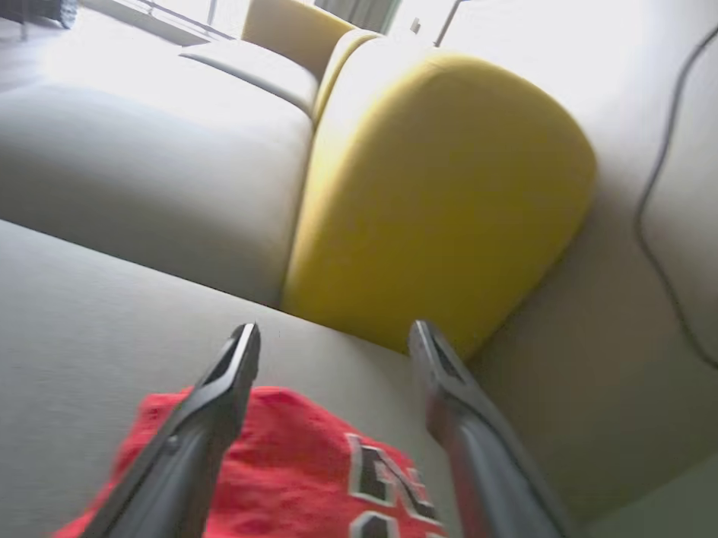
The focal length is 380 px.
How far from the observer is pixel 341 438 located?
232mm

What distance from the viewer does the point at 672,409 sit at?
1.246 ft

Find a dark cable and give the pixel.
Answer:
(640, 223)

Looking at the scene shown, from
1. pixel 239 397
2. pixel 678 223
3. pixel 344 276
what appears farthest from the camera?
pixel 344 276

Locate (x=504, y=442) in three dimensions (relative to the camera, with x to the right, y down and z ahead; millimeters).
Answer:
(27, 32, 73)

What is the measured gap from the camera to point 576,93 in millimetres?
621

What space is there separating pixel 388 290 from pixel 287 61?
2.15 metres

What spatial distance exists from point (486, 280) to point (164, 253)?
0.44 metres

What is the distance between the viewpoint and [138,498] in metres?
0.06

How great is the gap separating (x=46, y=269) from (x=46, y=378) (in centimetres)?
12.5

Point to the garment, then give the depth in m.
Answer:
(290, 468), 0.209 m

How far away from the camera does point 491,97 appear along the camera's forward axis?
42.9 centimetres

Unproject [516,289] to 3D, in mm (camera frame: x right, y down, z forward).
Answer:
(206, 28, 519)

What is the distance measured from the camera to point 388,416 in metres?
0.38

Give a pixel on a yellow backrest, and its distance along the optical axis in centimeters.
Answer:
(434, 202), 46.2 centimeters

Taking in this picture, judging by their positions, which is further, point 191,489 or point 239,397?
point 239,397

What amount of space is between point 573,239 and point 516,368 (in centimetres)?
18.4

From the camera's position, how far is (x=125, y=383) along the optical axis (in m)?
0.26

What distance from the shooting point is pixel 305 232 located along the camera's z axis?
1.842 ft

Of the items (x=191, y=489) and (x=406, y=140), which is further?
(x=406, y=140)
